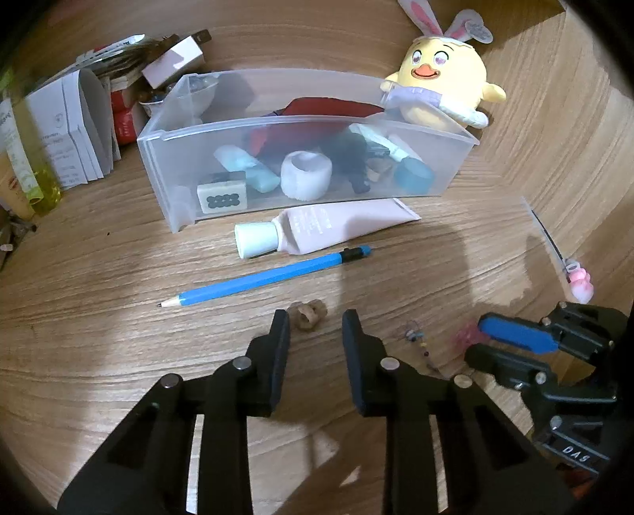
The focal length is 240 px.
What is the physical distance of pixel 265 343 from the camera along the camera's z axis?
0.09 meters

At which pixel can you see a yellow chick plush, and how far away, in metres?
(444, 83), 0.241 metres

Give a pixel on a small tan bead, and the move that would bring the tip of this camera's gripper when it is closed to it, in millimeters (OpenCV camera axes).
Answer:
(307, 313), offset (-5, -2, 4)

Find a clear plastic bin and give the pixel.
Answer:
(301,190)

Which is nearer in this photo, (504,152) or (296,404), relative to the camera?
(296,404)

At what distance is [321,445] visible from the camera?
0.09 meters

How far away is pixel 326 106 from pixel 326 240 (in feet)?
0.28

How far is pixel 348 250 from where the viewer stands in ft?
0.52

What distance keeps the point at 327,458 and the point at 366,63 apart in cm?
49.2

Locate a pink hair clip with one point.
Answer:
(579, 277)

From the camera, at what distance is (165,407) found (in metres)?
0.05

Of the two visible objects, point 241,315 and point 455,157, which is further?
point 455,157

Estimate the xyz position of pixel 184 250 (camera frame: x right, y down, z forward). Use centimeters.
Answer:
(-9.1, -0.4, 14.8)

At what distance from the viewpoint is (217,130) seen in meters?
0.11

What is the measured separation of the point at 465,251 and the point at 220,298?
0.20 meters

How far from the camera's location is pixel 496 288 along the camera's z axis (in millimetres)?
165

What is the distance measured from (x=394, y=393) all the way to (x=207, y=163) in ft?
0.47

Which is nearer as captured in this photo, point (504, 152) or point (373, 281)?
point (373, 281)

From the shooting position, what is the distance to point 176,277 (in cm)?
13.6

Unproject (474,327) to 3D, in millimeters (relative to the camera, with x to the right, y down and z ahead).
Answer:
(113, 51, 142)

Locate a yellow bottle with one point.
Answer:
(28, 174)

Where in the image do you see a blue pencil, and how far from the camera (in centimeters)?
[262,279], 13.9 centimeters

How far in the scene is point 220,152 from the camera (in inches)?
4.81
